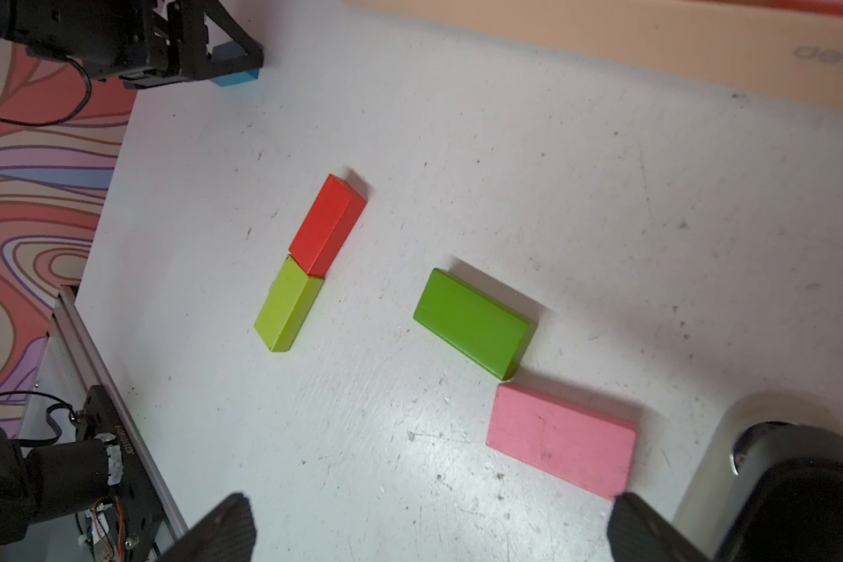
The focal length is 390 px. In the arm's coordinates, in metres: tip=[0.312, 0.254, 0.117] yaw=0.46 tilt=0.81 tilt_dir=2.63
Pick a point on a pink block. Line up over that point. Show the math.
Pink block: pixel (561, 439)
Where the gripper would land: (545, 450)
Error right in the picture ≈ 0.007 m
Error up in the picture ≈ 0.005 m
Picture right, in the arm's axes = (cos(yaw), sin(yaw)) = (cos(0.46), sin(0.46)) = (0.896, 0.444)
Picture up, in the arm's axes = (-sin(yaw), cos(yaw)) = (-0.444, 0.896)
Move = error right * picture right + error up * picture up = 0.007 * (0.896, 0.444) + 0.005 * (-0.444, 0.896) = (0.004, 0.008) m
Goal = tip + move = (0.312, 0.254) + (0.004, 0.008) = (0.316, 0.262) m
Length of the move = sqrt(0.004^2 + 0.008^2) = 0.009 m
Lined up already (within 0.02 m)? 0.009 < 0.02, so yes
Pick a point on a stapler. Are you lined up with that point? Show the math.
Stapler: pixel (790, 488)
Where the gripper would land: (545, 450)
Error right in the picture ≈ 0.074 m
Error up in the picture ≈ 0.006 m (measured in the arm's xy plane; from this camera angle, the point appears below the landing spot)
Picture right, in the arm's axes = (cos(yaw), sin(yaw)) = (cos(0.46), sin(0.46)) = (0.896, 0.444)
Picture up, in the arm's axes = (-sin(yaw), cos(yaw)) = (-0.444, 0.896)
Move = error right * picture right + error up * picture up = 0.074 * (0.896, 0.444) + 0.006 * (-0.444, 0.896) = (0.064, 0.038) m
Goal = tip + move = (0.312, 0.254) + (0.064, 0.038) = (0.376, 0.292) m
Length of the move = sqrt(0.064^2 + 0.038^2) = 0.074 m
Lined up (within 0.02 m)? 0.074 >= 0.02, so no
